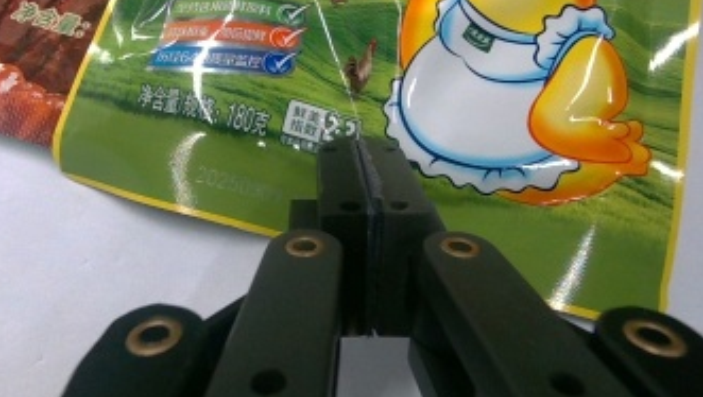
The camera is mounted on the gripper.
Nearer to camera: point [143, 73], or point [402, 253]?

Point [402, 253], I think.

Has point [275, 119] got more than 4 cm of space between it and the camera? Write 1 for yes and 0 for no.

1

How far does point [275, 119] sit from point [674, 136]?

Somewhere around 9.5 cm.

